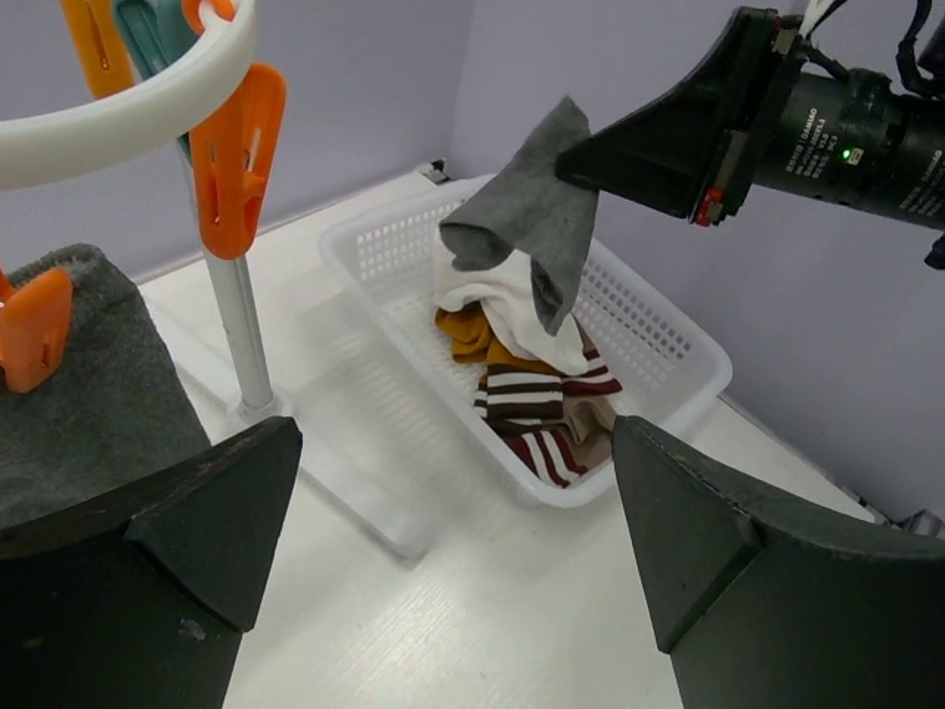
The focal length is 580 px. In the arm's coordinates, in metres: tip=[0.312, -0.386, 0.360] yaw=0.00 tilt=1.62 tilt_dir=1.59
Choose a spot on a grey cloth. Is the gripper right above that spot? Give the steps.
Grey cloth: pixel (90, 392)
Spot straight below the gripper: below the image
Error right in the image ≈ -0.096 m
Error up in the image ≈ 0.009 m
Image right, in the arm's axes = (cos(yaw), sin(yaw)) = (cos(0.00), sin(0.00)) = (1.000, 0.000)
Image up, in the arm's axes = (-sin(yaw), cos(yaw)) = (0.000, 1.000)
Move = error right × image right + error up × image up = -0.096 × (1.000, 0.000) + 0.009 × (0.000, 1.000) = (-0.096, 0.009) m
Goal = tip + move = (0.312, -0.386) + (-0.096, 0.009) = (0.216, -0.377) m
Distance to move = √((-0.096)² + 0.009²) = 0.096 m
Lined up (within 0.02 m)? 0.096 ≥ 0.02, so no
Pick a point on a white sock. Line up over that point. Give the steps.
White sock: pixel (517, 303)
Spot straight below the gripper: below the image
Error right in the image ≈ 0.098 m
Error up in the image ≈ 0.342 m
Image right, in the arm's axes = (cos(yaw), sin(yaw)) = (cos(0.00), sin(0.00)) = (1.000, 0.000)
Image up, in the arm's axes = (-sin(yaw), cos(yaw)) = (0.000, 1.000)
Move = error right × image right + error up × image up = 0.098 × (1.000, 0.000) + 0.342 × (0.000, 1.000) = (0.098, 0.342) m
Goal = tip + move = (0.312, -0.386) + (0.098, 0.342) = (0.410, -0.044) m
Distance to move = √(0.098² + 0.342²) = 0.356 m
Lined up before moving (within 0.02 m)? 0.356 ≥ 0.02, so no
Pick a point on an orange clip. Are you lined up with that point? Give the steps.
Orange clip: pixel (236, 141)
Spot straight below the gripper: below the image
Error right in the image ≈ -0.068 m
Error up in the image ≈ 0.063 m
Image right, in the arm's axes = (cos(yaw), sin(yaw)) = (cos(0.00), sin(0.00)) = (1.000, 0.000)
Image up, in the arm's axes = (-sin(yaw), cos(yaw)) = (0.000, 1.000)
Move = error right × image right + error up × image up = -0.068 × (1.000, 0.000) + 0.063 × (0.000, 1.000) = (-0.068, 0.063) m
Goal = tip + move = (0.312, -0.386) + (-0.068, 0.063) = (0.244, -0.323) m
Distance to move = √((-0.068)² + 0.063²) = 0.093 m
Lined up (within 0.02 m)? 0.093 ≥ 0.02, so no
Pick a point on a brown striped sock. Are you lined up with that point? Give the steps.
Brown striped sock: pixel (524, 403)
Spot straight below the gripper: below the image
Error right in the image ≈ 0.115 m
Error up in the image ≈ 0.259 m
Image right, in the arm's axes = (cos(yaw), sin(yaw)) = (cos(0.00), sin(0.00)) = (1.000, 0.000)
Image up, in the arm's axes = (-sin(yaw), cos(yaw)) = (0.000, 1.000)
Move = error right × image right + error up × image up = 0.115 × (1.000, 0.000) + 0.259 × (0.000, 1.000) = (0.115, 0.259) m
Goal = tip + move = (0.312, -0.386) + (0.115, 0.259) = (0.427, -0.127) m
Distance to move = √(0.115² + 0.259²) = 0.283 m
Lined up (within 0.02 m)? 0.283 ≥ 0.02, so no
